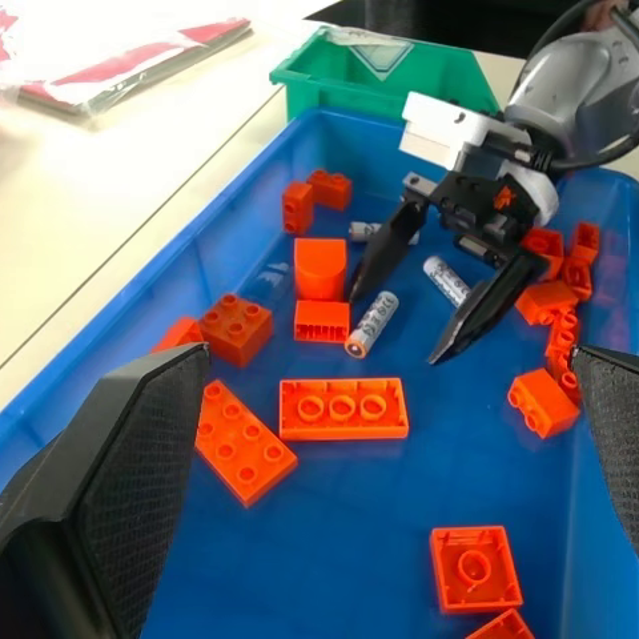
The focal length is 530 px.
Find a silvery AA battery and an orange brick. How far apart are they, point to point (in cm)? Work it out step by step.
Silvery AA battery: pixel (384, 306), depth ≈ 29.4 cm
Orange brick: pixel (241, 449), depth ≈ 23.1 cm
Gap across the image ≈ 9.4 cm
Depth gap = 29.4 - 23.1 = 6.3 cm
Distance = √(gap across the image² + depth gap²) = √(9.4² + 6.3²) = 11.3 cm
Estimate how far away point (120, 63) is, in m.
0.520
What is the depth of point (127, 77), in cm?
50.9
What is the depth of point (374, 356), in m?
0.285
